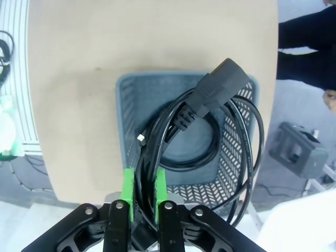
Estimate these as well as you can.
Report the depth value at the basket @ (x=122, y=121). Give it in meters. 0.286 meters, roughly.
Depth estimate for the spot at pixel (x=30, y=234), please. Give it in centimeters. It's about 125.2 centimeters away.
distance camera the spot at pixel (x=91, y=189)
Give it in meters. Estimated at 0.480 meters.
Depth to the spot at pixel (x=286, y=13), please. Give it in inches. The camera is 41.8 inches from the spot at pixel (x=286, y=13).
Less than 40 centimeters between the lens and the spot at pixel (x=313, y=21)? No
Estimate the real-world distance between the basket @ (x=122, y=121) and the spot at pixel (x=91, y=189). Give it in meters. Looks like 0.299 meters.
